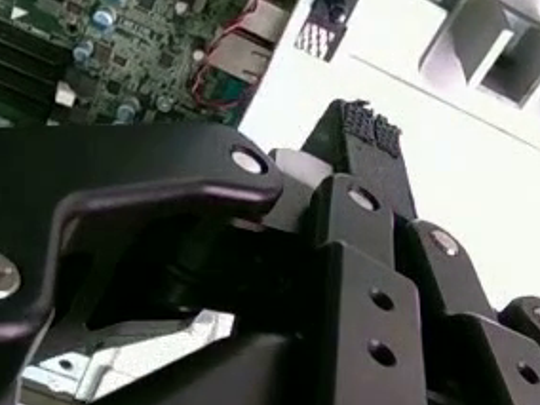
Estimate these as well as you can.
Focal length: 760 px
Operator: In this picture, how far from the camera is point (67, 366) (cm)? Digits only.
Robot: 25.6
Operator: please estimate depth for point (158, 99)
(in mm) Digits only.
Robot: 360
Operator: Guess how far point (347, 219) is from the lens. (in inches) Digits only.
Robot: 4.7
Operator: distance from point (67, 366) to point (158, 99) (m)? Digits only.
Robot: 0.147
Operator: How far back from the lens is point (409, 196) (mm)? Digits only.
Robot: 147
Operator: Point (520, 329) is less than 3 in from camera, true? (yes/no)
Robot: No.
